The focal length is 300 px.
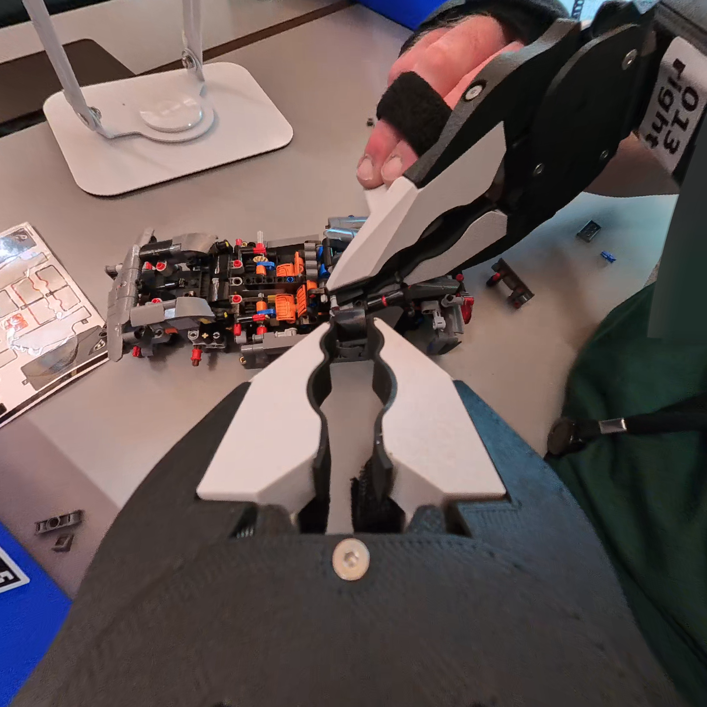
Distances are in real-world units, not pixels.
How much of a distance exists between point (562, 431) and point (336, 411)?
178mm

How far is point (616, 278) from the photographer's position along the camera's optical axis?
325 millimetres

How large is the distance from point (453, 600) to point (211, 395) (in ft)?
0.732

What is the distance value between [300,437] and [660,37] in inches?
7.78

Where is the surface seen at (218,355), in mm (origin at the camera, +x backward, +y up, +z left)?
(-242, -2, 110)

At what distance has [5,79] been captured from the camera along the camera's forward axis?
327 millimetres

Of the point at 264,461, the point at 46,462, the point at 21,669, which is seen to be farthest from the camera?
the point at 46,462

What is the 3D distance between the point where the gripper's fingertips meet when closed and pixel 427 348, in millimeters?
125

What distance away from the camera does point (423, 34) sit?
0.153 meters

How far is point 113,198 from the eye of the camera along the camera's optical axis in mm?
286

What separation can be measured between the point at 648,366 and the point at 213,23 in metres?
0.650

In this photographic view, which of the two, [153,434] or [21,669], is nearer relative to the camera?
[21,669]

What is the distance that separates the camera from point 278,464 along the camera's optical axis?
0.069 m

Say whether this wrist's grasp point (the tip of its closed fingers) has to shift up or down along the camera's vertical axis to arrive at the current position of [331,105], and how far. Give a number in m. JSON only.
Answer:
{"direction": "up", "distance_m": 0.300}

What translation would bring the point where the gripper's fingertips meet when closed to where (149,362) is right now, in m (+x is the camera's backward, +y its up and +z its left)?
(-0.081, -0.023, 0.161)

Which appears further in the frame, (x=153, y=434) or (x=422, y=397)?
(x=153, y=434)

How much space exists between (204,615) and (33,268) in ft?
1.112

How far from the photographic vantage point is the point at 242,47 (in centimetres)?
40.1

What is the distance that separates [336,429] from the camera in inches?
9.11

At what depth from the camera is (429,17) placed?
0.504 feet

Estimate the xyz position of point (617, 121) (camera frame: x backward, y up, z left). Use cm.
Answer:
(-13.6, 10.6, -12.1)

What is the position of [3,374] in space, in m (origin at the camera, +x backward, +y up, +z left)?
(-0.216, -0.015, 0.255)

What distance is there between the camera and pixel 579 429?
218 mm

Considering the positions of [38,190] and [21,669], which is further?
[38,190]

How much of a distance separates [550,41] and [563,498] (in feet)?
0.499

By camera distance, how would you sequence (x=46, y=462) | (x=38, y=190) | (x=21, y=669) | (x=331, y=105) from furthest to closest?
(x=331, y=105)
(x=38, y=190)
(x=46, y=462)
(x=21, y=669)

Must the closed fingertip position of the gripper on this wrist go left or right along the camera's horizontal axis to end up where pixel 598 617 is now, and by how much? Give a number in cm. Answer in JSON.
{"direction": "right", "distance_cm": 3.8}
